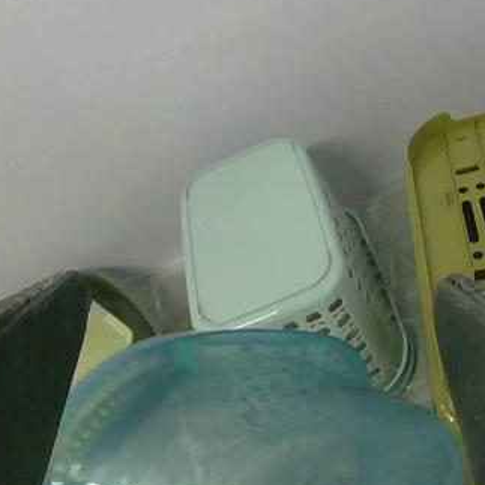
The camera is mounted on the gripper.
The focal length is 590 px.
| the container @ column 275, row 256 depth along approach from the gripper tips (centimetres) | 23.8 |
